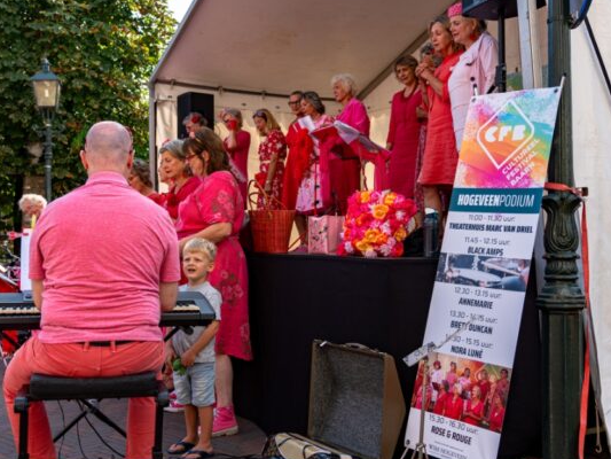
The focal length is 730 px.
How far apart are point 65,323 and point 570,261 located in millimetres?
2195

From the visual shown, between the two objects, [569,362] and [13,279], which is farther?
[13,279]

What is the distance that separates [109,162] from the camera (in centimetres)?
305

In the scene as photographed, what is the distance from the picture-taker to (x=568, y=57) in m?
3.33

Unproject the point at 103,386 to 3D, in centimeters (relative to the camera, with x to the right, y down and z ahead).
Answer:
(-80, 62, 286)

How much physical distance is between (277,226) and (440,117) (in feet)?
4.27

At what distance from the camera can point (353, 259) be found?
4.03 meters

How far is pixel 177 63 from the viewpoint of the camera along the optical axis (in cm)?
847

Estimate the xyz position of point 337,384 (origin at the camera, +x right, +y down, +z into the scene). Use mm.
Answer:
(177, 859, 4049)

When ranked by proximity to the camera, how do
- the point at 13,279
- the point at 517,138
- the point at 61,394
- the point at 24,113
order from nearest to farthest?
1. the point at 61,394
2. the point at 517,138
3. the point at 13,279
4. the point at 24,113

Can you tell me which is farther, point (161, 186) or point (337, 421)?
point (161, 186)

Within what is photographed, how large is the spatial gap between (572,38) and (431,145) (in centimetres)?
107

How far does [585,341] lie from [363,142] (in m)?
2.34

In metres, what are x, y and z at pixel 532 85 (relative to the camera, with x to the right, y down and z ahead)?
(1.14, -0.72, 3.71)

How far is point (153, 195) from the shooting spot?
596cm

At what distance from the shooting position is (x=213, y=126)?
8.72 m

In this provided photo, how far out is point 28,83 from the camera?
14.2 metres

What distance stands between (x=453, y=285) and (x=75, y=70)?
1296cm

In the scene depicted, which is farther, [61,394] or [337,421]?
[337,421]

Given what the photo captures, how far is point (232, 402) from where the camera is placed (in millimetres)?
4995

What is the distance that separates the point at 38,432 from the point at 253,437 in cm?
185

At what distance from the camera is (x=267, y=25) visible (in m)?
7.85

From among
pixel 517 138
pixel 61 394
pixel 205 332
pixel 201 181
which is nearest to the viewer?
pixel 61 394
